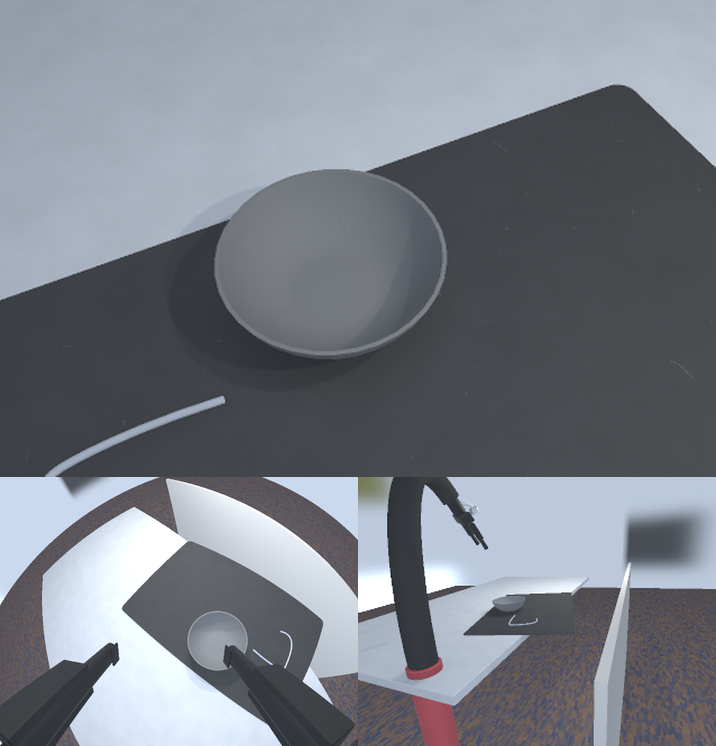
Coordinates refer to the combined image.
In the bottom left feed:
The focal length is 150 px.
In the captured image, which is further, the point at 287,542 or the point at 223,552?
the point at 223,552

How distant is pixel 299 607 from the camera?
16.91 inches

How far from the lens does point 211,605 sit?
0.485m

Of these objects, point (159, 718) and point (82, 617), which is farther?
point (82, 617)

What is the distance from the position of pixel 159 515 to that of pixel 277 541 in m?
2.195

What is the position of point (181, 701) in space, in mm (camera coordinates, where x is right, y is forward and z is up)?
(10, 381, -253)

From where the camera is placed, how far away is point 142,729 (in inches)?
13.92

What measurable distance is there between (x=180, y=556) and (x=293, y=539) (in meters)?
0.486

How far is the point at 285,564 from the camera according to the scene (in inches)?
22.44

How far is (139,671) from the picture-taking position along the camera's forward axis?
17.09 inches

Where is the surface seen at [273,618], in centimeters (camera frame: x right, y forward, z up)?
(30.9, 43.3, -2.2)

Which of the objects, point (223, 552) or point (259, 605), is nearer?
point (259, 605)

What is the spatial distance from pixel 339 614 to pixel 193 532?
1.121 m

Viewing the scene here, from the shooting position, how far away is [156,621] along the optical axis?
1.613 ft

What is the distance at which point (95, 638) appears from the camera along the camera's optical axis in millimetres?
502

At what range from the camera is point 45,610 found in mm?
626

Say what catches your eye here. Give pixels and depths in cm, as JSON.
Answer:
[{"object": "bowl", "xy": [215, 638], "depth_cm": 43.6}]

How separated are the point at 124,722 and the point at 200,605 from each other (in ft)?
1.490
